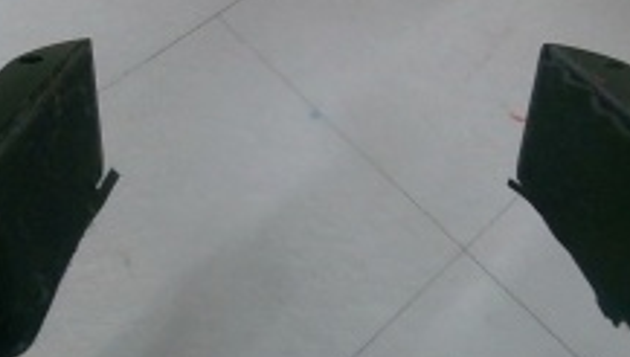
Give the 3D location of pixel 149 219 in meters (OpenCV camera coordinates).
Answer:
(-0.040, 0.010, 0.149)

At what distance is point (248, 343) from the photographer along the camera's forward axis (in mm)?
139

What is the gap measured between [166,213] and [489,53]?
99 mm

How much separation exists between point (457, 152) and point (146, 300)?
85 millimetres

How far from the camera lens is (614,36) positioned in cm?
18.4

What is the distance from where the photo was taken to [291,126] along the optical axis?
16.3cm

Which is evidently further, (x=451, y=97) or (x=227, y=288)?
(x=451, y=97)

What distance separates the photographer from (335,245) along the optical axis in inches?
5.92

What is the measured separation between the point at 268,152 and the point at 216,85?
0.080ft

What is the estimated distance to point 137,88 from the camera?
0.16 m

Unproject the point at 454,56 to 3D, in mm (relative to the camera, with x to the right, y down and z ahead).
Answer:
(39, -34, 177)

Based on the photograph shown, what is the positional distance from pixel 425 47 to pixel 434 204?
0.05m

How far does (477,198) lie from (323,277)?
0.04 m

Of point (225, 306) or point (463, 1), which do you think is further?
point (463, 1)

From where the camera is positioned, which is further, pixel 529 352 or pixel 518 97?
pixel 518 97

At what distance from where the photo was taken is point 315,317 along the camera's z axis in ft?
0.47

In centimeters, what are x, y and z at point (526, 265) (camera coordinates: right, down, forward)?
(4.9, 2.0, 15.2)

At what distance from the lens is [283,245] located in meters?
0.15

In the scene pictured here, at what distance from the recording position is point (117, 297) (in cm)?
14.1

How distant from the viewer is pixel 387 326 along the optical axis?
0.14 meters
